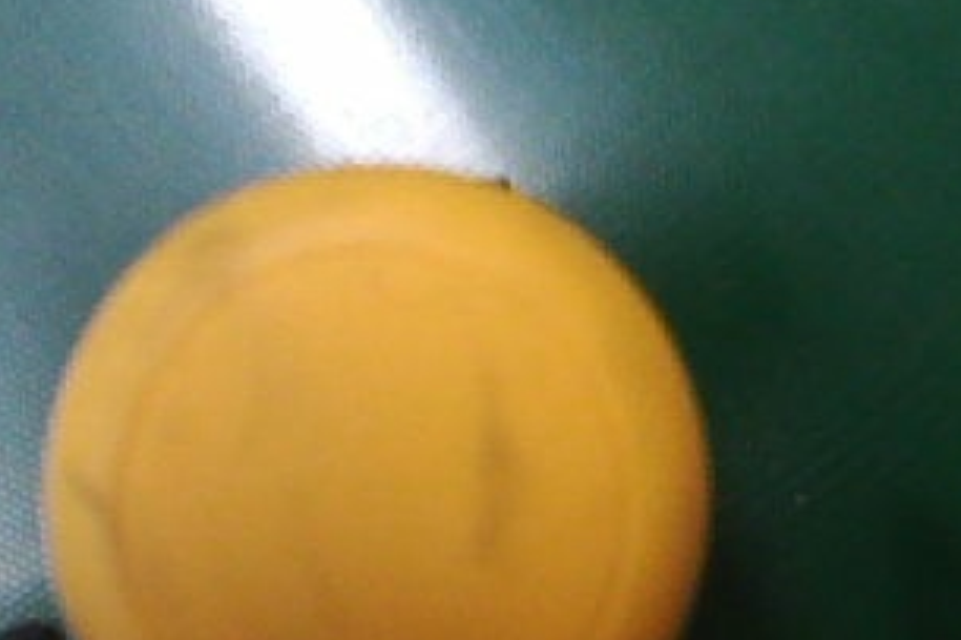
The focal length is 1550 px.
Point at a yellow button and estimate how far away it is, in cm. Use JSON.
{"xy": [379, 436], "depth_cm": 10.5}
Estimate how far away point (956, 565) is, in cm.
15.8
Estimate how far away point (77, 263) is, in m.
0.15
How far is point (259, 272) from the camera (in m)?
0.11
